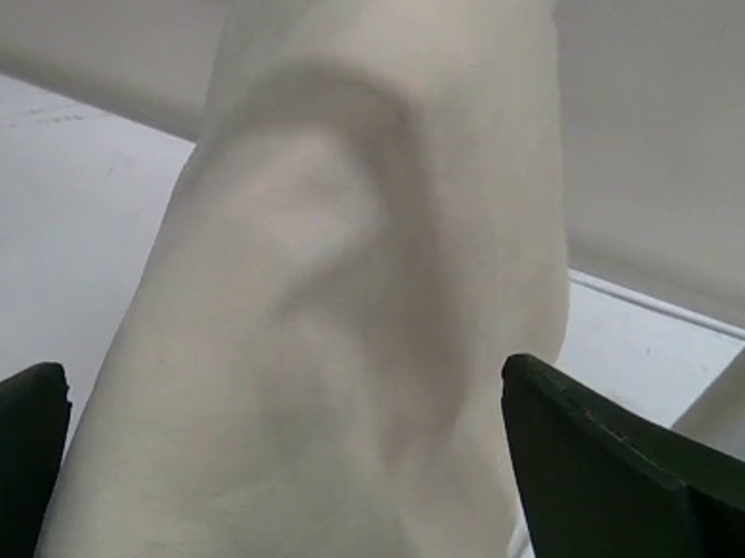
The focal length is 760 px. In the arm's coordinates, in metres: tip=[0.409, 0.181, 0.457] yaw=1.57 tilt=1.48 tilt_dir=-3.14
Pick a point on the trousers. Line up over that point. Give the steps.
Trousers: pixel (326, 294)
Spot straight below the gripper: (284, 375)
Error right in the picture ≈ 0.009 m
Error up in the picture ≈ 0.017 m
Picture right, in the arm's axes = (cos(yaw), sin(yaw)) = (cos(1.57), sin(1.57)) = (0.001, 1.000)
Picture up, in the arm's axes = (-sin(yaw), cos(yaw)) = (-1.000, 0.001)
Move = error right * picture right + error up * picture up = 0.009 * (0.001, 1.000) + 0.017 * (-1.000, 0.001) = (-0.017, 0.009) m
Goal = tip + move = (0.409, 0.181) + (-0.017, 0.009) = (0.392, 0.190) m
Distance to move = sqrt((-0.017)^2 + 0.009^2) = 0.019 m
Already lined up (within 0.02 m)? 0.019 < 0.02, so yes
